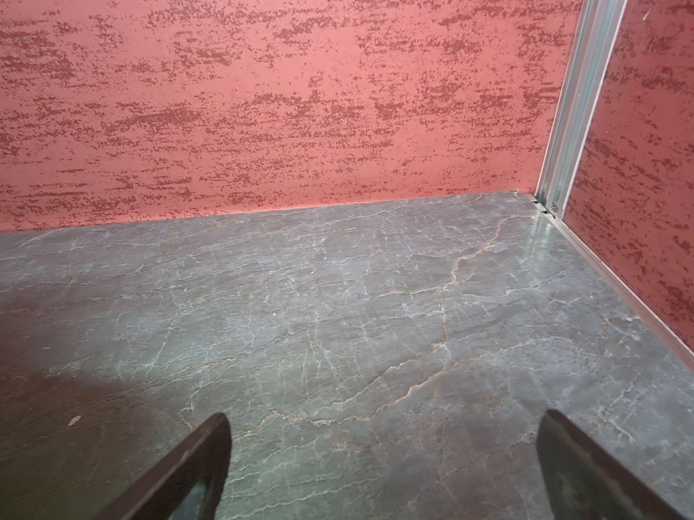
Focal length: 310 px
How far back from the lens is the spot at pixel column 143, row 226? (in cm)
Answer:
46.5 centimeters
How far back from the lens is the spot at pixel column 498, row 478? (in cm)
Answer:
17.5 centimeters
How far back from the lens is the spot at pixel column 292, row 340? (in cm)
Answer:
27.7 centimeters
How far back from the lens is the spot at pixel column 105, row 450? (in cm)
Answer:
22.7 centimeters
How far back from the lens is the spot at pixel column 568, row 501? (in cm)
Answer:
7.6 centimeters
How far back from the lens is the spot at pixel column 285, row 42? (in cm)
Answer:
37.1 centimeters
